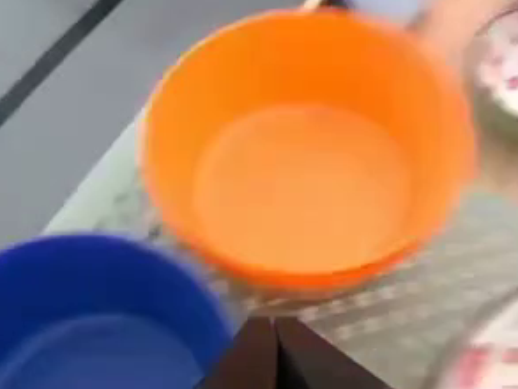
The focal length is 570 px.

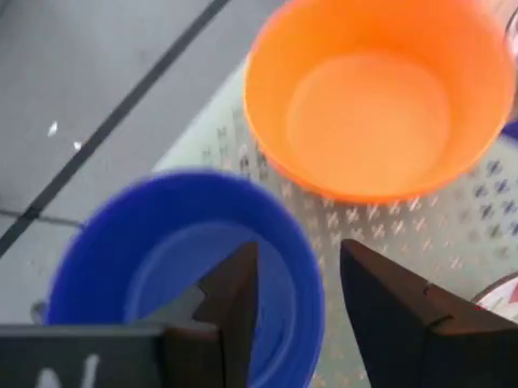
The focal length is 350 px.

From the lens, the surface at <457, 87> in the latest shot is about 6.9 inches away.
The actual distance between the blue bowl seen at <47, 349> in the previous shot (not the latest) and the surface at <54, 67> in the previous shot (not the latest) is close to 67.2 inches.
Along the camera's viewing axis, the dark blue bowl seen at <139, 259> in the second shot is 7.3 inches out.
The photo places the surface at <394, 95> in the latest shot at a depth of 7.7 inches.
